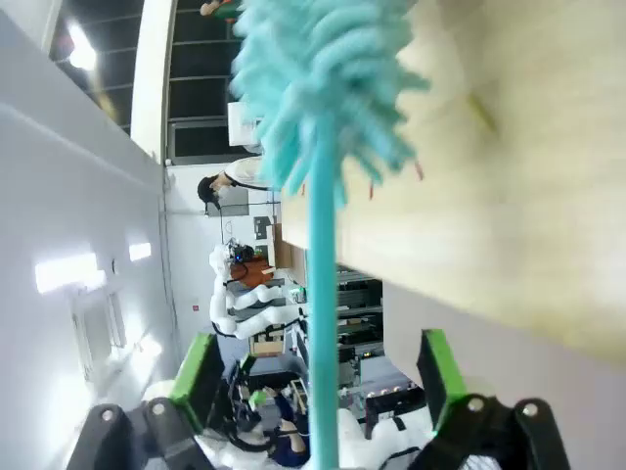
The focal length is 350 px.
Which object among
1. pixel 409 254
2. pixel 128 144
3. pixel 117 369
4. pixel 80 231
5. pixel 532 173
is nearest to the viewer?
pixel 532 173

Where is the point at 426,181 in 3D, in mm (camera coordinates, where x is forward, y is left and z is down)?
(214, -72, -38)

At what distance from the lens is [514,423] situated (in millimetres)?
87

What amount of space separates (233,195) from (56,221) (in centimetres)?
418.8

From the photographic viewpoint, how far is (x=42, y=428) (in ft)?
4.95

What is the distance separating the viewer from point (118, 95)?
5.45m

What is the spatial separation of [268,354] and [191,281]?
3.33 metres

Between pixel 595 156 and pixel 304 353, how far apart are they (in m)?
3.01

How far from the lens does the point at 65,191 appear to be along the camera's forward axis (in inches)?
90.31

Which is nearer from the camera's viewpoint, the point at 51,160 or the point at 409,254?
the point at 409,254

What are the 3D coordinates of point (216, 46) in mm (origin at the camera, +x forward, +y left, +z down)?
(6138, 1916, -3882)

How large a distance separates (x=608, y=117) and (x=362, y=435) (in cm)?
101.0

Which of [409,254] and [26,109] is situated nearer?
[409,254]

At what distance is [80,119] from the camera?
249.2 centimetres

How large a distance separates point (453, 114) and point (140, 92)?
22.631 ft

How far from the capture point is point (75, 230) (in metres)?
2.49

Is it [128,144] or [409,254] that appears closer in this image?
[409,254]

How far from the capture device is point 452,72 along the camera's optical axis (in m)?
0.17

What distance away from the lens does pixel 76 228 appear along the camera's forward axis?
2.51 meters

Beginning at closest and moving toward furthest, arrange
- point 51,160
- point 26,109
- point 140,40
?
point 26,109, point 51,160, point 140,40

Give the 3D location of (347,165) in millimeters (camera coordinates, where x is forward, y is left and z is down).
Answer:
(349, -35, -76)

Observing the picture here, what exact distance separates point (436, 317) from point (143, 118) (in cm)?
639.3

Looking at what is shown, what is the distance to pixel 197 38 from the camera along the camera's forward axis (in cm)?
602.4
